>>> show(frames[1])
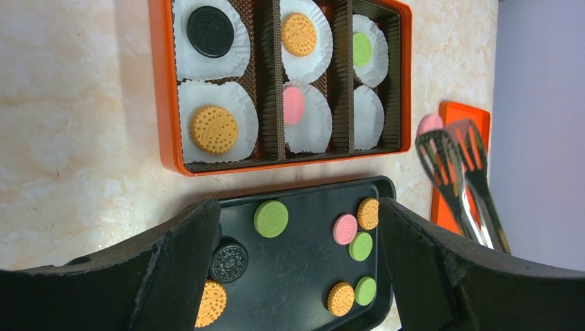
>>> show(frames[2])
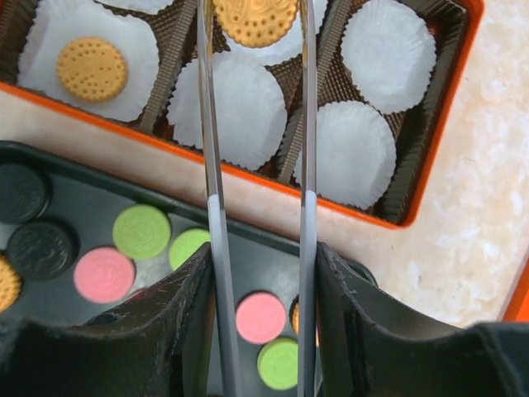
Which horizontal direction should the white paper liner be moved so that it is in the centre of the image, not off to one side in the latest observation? Left
